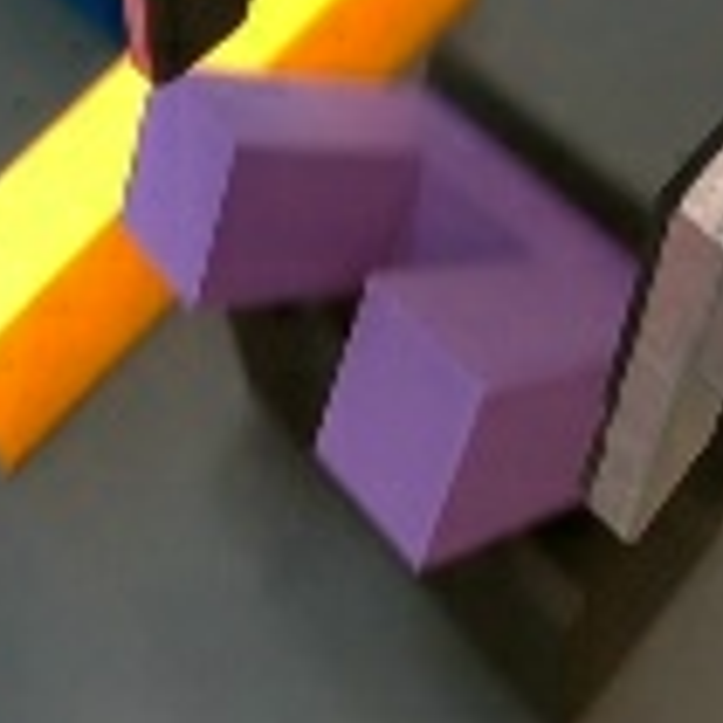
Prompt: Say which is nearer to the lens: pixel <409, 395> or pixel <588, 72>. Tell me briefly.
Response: That would be pixel <409, 395>.

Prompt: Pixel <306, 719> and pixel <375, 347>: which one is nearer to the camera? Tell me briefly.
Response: Looks like pixel <375, 347>.

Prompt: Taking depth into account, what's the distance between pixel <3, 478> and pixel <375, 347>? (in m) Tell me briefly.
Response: Close to 0.153 metres.

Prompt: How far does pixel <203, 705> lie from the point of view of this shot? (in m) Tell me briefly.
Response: The depth is 0.269 metres.

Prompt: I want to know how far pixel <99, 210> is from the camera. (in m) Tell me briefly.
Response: Roughly 0.299 metres.

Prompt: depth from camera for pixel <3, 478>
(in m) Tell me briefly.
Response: It's 0.309 metres away.

